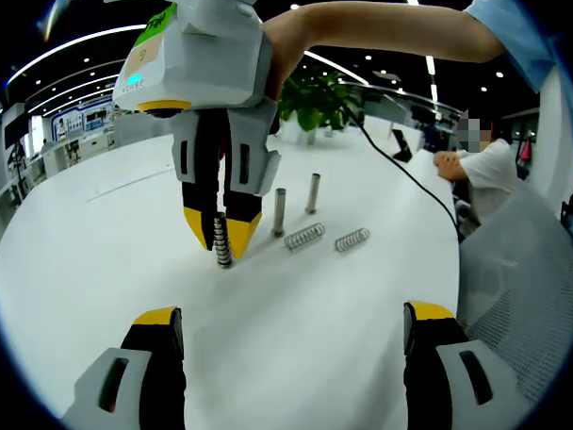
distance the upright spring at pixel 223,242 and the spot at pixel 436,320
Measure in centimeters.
approximately 17.3 cm
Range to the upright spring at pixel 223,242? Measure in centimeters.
approximately 17.7 cm
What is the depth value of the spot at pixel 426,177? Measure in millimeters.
approximately 578 mm
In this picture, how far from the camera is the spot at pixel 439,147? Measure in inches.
approximately 142.1 in
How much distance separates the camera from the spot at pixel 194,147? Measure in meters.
approximately 0.135 m
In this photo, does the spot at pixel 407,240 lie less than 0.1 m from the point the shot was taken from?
no
